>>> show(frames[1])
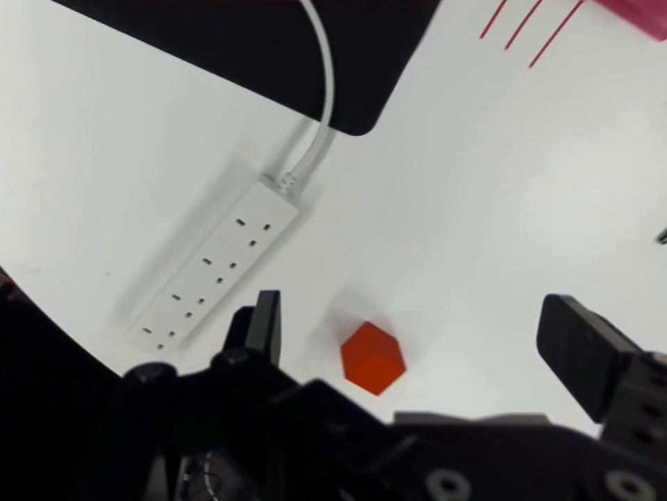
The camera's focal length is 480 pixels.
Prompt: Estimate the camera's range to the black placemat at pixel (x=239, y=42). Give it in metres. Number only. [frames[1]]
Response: 0.384

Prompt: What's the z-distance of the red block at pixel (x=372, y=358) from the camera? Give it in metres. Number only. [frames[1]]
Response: 0.503

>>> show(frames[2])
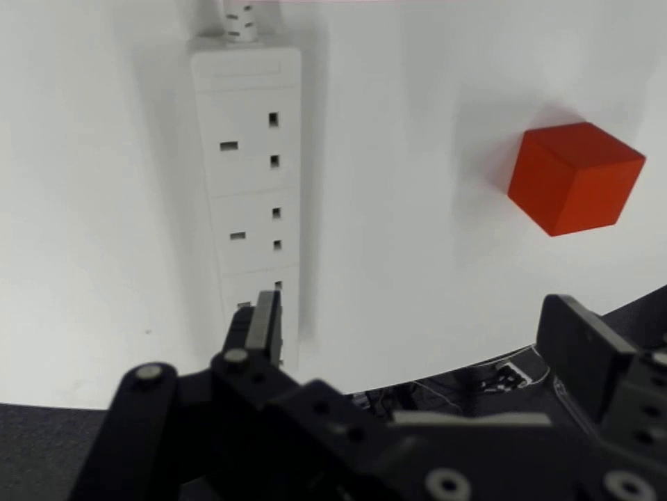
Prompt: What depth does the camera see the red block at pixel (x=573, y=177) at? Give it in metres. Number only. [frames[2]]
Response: 0.278

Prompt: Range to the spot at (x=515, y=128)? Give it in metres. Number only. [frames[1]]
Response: 0.444

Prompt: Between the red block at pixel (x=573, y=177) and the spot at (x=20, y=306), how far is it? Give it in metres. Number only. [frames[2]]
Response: 0.332

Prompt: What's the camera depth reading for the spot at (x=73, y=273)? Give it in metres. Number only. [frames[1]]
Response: 0.475

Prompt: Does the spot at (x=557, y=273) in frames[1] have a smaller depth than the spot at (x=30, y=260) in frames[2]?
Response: no

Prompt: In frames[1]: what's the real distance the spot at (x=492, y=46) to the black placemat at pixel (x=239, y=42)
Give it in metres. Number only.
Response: 0.211

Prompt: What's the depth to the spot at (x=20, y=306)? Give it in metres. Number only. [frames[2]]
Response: 0.277

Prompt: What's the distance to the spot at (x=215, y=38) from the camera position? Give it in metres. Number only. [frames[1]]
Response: 0.380

